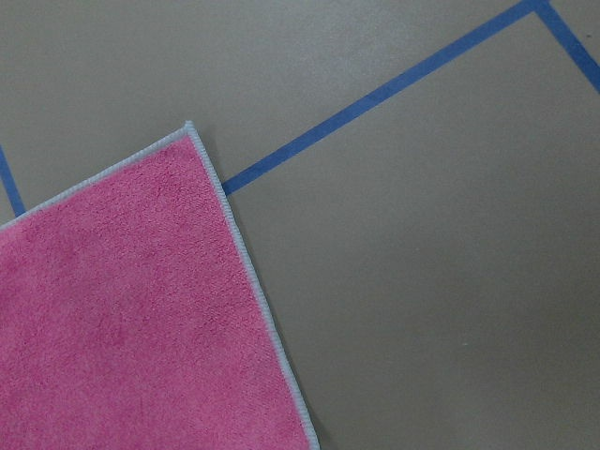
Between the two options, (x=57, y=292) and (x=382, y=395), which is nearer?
(x=382, y=395)

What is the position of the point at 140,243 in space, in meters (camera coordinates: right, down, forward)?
(-0.117, 0.014, 0.316)

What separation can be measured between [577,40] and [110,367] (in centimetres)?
38.0

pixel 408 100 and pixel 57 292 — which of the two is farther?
pixel 57 292

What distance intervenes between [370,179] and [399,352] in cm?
11.2

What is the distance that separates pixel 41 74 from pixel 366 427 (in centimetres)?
37.0

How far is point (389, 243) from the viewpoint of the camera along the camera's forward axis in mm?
280

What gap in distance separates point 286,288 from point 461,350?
116 millimetres

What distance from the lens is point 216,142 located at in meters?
0.32

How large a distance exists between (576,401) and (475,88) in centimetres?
19.8

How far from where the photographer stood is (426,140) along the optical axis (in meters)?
0.28

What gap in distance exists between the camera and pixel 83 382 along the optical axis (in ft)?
1.01

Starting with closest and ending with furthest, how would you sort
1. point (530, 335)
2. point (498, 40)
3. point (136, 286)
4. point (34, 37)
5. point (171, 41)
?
point (530, 335) → point (498, 40) → point (136, 286) → point (171, 41) → point (34, 37)

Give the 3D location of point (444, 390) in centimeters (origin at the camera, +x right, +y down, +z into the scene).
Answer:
(8.8, 10.1, 26.2)

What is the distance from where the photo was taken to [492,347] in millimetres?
259

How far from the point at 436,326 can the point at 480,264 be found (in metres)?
0.05

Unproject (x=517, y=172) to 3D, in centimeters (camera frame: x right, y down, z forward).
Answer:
(13.5, -3.2, 26.9)

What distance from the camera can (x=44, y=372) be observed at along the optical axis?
1.042 feet

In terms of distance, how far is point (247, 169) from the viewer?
308mm

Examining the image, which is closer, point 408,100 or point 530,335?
point 530,335

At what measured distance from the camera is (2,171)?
0.35m

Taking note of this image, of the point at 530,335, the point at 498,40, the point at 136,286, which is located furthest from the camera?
the point at 136,286

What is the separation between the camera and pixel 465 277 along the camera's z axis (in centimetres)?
26.8
